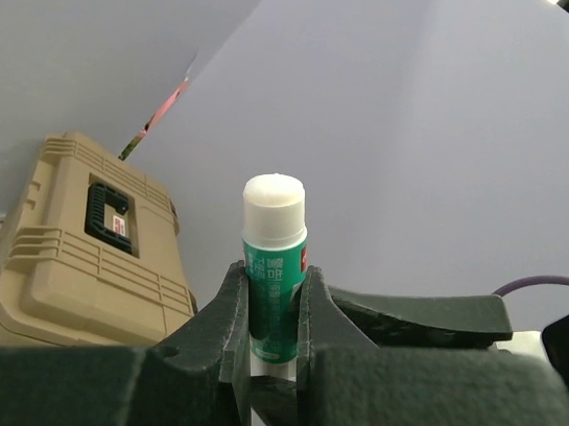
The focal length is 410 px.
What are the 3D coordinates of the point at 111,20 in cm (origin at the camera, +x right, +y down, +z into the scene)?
(-26.7, -29.7, 64.4)

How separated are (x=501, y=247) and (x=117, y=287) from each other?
622 millimetres

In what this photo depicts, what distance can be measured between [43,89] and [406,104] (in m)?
0.608

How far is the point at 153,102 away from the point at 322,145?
1.206 ft

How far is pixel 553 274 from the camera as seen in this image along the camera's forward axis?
0.669 m

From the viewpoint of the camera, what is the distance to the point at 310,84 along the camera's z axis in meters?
0.803

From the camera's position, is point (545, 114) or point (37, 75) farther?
point (545, 114)

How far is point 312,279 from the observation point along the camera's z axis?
0.417 ft

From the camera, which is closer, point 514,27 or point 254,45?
point 514,27

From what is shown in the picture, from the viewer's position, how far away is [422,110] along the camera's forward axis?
741 mm

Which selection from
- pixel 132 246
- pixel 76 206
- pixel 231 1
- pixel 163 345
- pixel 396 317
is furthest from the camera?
pixel 231 1

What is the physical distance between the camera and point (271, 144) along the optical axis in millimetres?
829

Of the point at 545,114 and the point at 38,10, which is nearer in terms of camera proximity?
the point at 38,10

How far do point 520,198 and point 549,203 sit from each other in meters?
0.047

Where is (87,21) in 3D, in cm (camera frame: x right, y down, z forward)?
(-29.1, -28.2, 61.6)

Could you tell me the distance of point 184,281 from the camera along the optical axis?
23.54 inches

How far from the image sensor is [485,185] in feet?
2.333

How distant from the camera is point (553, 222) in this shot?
68.1 centimetres

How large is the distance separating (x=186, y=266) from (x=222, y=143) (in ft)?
0.901

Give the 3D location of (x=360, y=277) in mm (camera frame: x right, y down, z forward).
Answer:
(147, 124, 781)

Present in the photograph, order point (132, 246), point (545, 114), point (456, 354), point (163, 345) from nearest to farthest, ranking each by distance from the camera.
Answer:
point (456, 354), point (163, 345), point (132, 246), point (545, 114)

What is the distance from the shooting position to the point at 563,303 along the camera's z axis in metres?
0.680

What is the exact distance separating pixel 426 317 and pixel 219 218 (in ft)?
2.334
